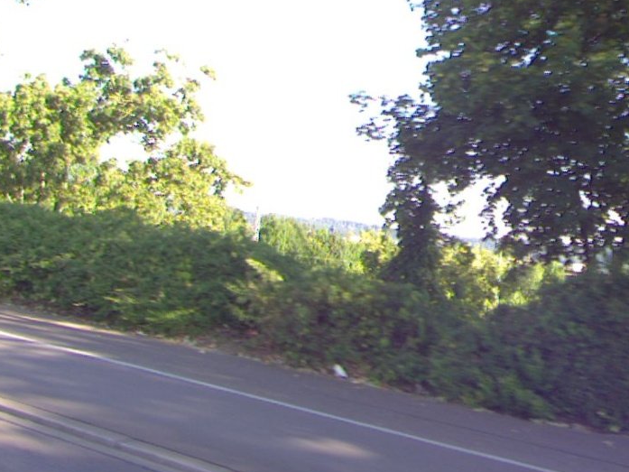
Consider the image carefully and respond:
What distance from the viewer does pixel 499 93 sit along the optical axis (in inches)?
418

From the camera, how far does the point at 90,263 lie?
560 inches

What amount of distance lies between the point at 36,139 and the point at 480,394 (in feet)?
61.5

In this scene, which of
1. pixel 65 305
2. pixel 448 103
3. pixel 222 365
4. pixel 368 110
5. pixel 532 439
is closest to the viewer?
pixel 532 439

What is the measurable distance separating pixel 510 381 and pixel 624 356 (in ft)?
4.07

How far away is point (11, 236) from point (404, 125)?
6.59m

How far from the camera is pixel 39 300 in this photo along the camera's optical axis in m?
14.9

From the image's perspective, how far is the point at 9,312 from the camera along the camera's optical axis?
1436cm

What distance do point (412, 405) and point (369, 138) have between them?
18.0ft

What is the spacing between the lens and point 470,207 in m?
18.7

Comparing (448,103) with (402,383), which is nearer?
(402,383)

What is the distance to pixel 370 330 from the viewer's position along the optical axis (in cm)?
1115

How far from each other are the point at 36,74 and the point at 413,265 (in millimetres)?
22651

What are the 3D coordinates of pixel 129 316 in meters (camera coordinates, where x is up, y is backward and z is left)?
(-1.10, -13.09, 2.53)

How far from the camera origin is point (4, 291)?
15104 millimetres

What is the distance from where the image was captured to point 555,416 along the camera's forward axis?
8.92 m

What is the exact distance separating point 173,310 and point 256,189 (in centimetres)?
1504

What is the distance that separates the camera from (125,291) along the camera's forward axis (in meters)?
13.7

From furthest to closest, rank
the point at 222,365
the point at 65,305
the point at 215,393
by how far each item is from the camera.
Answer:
the point at 65,305 > the point at 222,365 > the point at 215,393

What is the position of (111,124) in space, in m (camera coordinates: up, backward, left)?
(3.01, -26.57, 5.57)

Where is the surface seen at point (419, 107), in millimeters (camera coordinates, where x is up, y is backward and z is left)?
(1874, -13514, -1608)

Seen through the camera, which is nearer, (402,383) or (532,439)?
(532,439)

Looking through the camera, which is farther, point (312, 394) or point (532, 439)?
point (312, 394)
